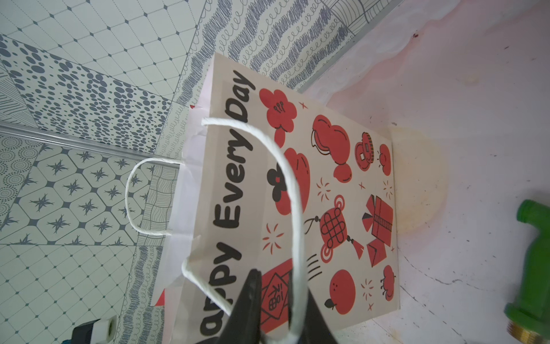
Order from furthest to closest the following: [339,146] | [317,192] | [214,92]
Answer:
[339,146] > [317,192] > [214,92]

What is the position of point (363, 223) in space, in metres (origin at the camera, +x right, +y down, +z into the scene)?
(0.105, 0.059, 0.221)

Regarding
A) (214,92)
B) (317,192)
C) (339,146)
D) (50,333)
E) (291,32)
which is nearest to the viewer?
(214,92)

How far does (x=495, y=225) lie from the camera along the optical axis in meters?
0.191

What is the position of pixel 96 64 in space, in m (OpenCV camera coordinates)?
(-0.409, -0.226, 0.447)

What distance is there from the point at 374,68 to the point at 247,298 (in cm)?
38.6

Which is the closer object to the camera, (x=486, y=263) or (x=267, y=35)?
(x=486, y=263)

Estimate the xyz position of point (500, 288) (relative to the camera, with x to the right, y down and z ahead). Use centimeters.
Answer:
(21.6, 10.6, 18.2)

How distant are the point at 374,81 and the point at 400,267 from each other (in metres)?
0.272

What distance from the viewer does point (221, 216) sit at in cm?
12.5

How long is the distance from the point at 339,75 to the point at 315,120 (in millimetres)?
263

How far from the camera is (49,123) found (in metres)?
0.630

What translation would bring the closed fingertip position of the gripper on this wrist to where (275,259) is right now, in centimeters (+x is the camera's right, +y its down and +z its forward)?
(0.2, 1.3, 4.9)

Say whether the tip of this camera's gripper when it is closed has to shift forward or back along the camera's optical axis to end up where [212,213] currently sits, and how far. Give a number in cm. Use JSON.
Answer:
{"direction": "forward", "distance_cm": 2.8}

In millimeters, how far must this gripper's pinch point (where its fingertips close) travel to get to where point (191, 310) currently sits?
57

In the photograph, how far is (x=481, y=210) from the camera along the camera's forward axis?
201 millimetres

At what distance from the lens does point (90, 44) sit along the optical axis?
1.334 feet

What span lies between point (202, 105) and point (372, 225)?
22.1 centimetres

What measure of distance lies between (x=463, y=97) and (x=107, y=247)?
0.986m

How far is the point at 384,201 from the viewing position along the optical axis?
0.830 feet

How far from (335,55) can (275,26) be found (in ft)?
0.482

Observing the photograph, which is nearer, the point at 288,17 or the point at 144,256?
the point at 288,17

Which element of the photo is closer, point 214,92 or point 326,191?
point 214,92

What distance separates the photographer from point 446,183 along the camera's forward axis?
229 mm

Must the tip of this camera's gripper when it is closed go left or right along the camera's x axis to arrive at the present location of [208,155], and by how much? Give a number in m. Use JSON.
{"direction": "left", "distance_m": 0.043}

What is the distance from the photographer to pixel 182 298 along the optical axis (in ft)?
0.363

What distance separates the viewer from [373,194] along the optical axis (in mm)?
241
